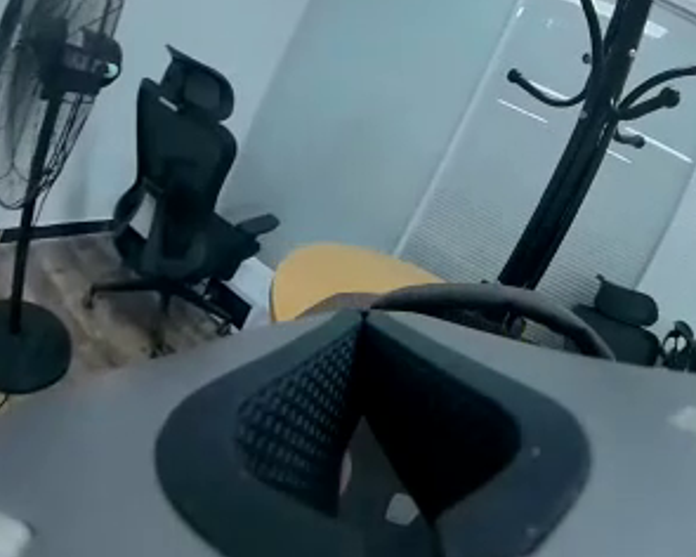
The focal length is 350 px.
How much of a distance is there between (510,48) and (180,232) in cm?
157.5

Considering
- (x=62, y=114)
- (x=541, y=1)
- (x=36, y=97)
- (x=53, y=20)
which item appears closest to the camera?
(x=53, y=20)

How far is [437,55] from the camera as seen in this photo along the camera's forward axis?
138.3 cm

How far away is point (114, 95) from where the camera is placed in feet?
4.09

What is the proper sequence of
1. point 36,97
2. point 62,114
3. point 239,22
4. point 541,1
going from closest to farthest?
point 36,97 < point 62,114 < point 541,1 < point 239,22

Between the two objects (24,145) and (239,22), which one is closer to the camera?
(24,145)

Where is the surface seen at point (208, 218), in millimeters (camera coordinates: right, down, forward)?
(-472, -184, 1165)

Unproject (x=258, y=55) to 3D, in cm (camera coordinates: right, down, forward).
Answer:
(-50.5, -116.2, 161.6)

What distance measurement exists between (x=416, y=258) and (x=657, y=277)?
1.11m

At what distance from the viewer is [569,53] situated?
1.19 m

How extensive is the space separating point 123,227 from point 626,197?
2035mm

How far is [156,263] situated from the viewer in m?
1.21

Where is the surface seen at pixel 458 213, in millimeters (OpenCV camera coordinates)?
(504, -276, 1569)

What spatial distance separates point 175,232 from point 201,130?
1.273ft

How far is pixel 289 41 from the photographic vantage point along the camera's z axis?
63.45 inches

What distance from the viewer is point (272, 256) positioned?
198.7cm

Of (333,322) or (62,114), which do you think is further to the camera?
(62,114)

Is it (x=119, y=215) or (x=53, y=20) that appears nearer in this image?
(x=53, y=20)

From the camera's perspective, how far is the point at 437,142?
150.8 cm

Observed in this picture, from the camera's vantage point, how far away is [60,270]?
1.40 m

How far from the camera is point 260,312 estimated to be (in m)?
1.62

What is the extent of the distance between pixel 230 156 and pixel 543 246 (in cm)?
88.0

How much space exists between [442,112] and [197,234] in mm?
1165
